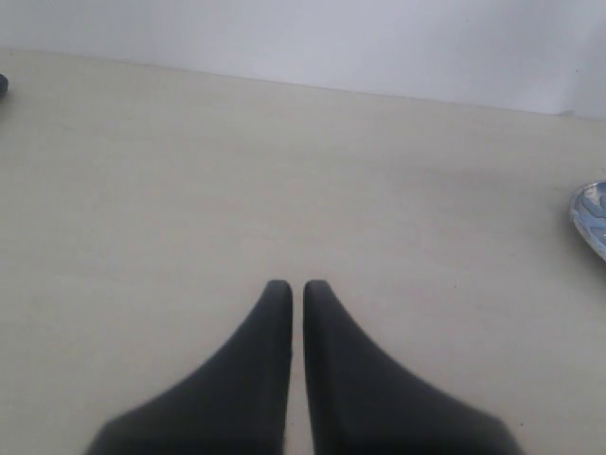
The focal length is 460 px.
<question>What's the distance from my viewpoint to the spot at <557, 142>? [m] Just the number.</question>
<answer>0.587</answer>
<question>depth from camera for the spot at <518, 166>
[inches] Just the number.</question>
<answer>21.1</answer>
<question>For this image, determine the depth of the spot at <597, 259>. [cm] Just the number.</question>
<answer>40.6</answer>
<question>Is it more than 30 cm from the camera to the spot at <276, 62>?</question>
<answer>yes</answer>
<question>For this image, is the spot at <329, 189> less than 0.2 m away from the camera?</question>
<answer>no</answer>
